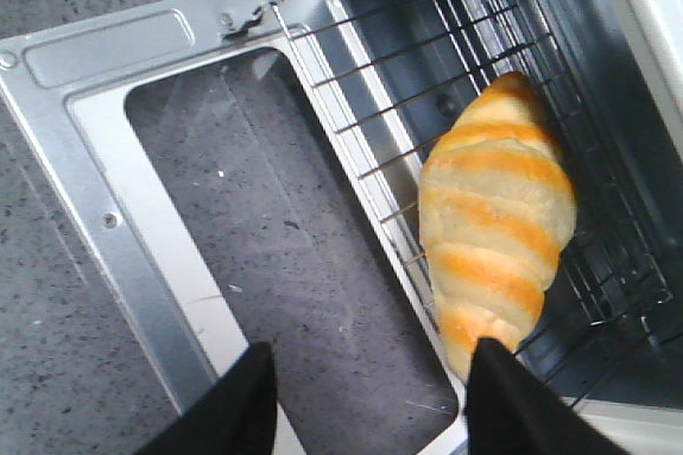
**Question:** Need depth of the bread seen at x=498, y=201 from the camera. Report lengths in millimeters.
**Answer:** 258

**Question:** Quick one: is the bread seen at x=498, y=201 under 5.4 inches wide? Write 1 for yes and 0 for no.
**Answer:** 1

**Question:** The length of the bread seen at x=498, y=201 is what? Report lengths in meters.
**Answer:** 0.117

